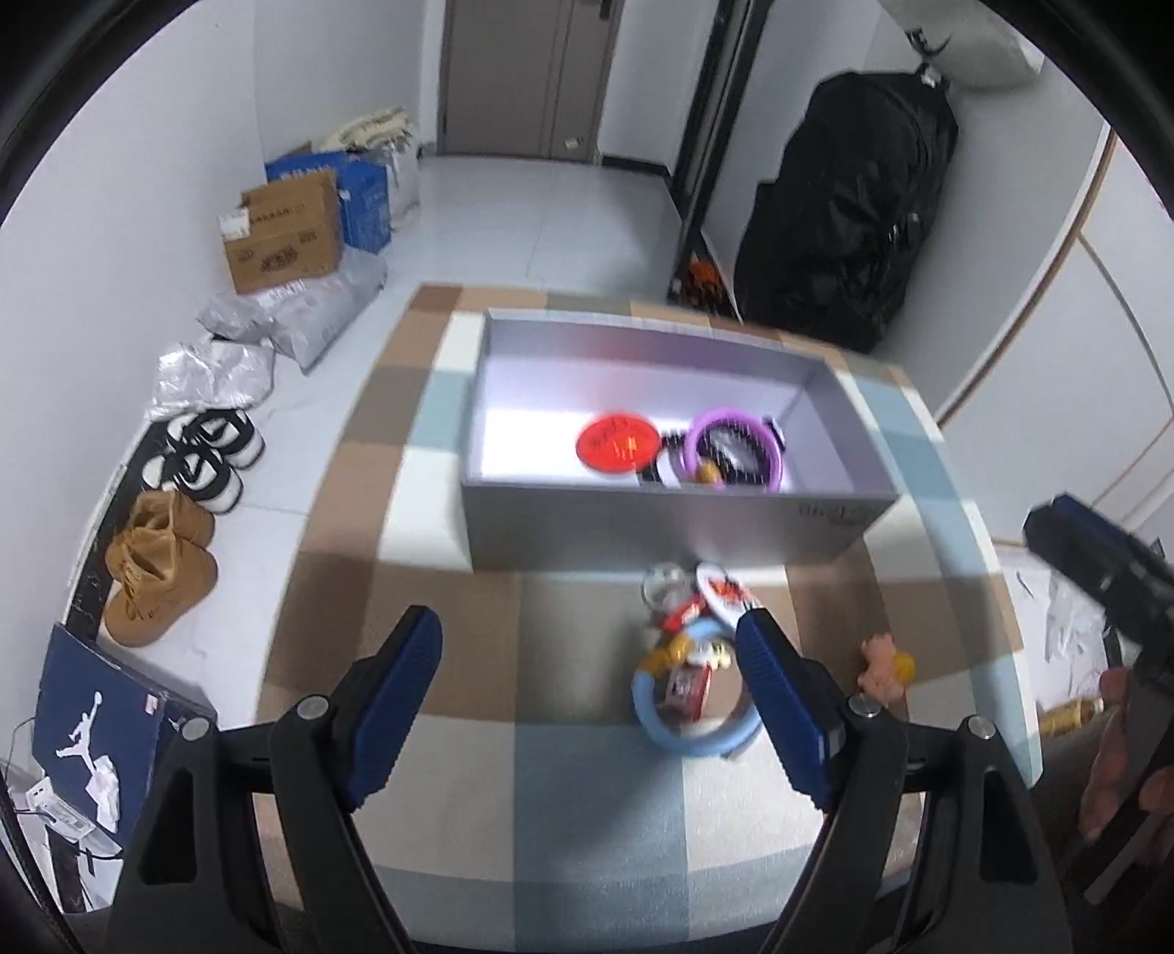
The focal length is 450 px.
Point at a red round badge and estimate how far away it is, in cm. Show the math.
Position in the image: (617, 442)
Endpoints: (577, 443), (660, 443)
Span in the image = 660 - 577 = 83 px
True span ≈ 4.2 cm
Depth = focal length × true span / span in the image = 450 × 4.2 / 83 = 22.8 cm
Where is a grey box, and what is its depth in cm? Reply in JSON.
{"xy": [552, 372], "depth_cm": 21.8}
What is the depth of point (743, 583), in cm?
19.8
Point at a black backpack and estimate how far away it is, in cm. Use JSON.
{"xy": [837, 230], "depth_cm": 38.4}
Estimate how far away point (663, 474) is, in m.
0.227
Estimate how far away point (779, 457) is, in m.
0.216
